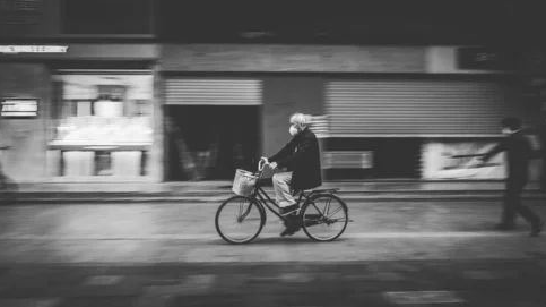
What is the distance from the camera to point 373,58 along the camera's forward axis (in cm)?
1374

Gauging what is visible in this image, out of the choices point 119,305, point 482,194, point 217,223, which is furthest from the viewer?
point 482,194

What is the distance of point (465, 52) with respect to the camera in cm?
1371

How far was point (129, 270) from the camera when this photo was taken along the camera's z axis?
6219 millimetres

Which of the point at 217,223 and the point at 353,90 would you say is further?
the point at 353,90

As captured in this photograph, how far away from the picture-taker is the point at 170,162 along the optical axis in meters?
14.2

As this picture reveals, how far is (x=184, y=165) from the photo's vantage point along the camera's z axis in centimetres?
1419

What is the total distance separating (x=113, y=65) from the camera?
553 inches

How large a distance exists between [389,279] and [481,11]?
34.3 feet

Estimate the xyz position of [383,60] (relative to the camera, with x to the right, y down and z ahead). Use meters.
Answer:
(2.92, -2.45, 13.75)

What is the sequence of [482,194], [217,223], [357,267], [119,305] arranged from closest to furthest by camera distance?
[119,305], [357,267], [217,223], [482,194]

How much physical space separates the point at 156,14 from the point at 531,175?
1084 cm

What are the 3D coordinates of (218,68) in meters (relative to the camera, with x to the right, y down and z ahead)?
(-1.41, -2.21, 13.73)

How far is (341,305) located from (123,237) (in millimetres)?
4723

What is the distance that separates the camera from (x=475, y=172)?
45.9ft

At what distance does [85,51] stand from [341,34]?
6668 millimetres

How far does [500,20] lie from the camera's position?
44.6 feet

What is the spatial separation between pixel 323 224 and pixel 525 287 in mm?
3224

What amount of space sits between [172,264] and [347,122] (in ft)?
27.5

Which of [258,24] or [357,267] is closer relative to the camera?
[357,267]

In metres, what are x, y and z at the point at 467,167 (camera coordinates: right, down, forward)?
(5.25, 0.37, 14.01)

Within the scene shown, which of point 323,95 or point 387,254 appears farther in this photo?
point 323,95

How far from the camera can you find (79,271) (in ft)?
20.2
